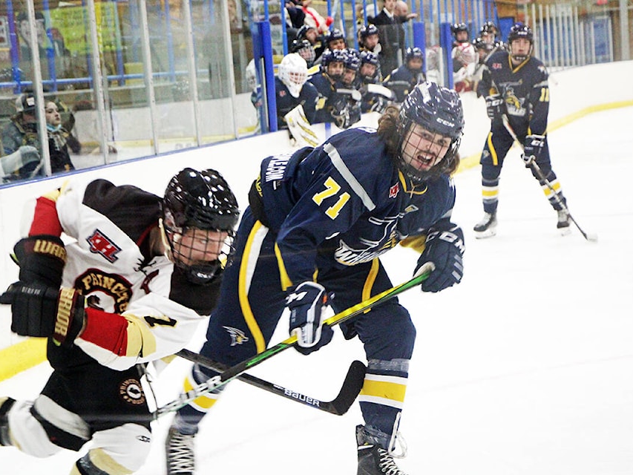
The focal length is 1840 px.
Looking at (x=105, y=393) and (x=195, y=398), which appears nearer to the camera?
(x=105, y=393)

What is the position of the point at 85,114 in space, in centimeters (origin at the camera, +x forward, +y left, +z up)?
(708, 89, 47)

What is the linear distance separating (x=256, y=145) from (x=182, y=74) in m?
0.86

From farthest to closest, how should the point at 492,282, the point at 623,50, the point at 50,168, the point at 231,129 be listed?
the point at 623,50 → the point at 231,129 → the point at 492,282 → the point at 50,168

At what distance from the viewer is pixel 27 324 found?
2943mm

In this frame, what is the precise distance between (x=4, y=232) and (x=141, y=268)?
250 centimetres

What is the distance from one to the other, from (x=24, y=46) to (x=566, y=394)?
2.42 metres

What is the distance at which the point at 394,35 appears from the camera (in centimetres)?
1426

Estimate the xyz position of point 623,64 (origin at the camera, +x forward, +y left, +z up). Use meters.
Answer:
(24.50, -4.10, 2.30)

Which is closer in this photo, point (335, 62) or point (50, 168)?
point (50, 168)

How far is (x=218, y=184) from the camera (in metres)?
3.34

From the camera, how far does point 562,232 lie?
9.89m

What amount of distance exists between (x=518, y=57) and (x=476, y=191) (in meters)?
1.00

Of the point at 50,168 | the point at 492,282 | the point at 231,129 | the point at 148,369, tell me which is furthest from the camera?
the point at 231,129

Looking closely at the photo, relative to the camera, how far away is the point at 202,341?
176 inches

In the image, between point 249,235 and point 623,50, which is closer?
point 249,235

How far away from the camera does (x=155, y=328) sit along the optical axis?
3.24 metres

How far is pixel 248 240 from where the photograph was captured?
4188 mm

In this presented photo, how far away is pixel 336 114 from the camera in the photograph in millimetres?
10937

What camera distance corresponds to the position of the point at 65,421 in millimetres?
3303

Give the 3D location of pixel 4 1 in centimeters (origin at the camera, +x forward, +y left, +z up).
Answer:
(620, 105, 79)

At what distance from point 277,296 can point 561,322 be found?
2584 millimetres

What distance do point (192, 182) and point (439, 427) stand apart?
1565 mm
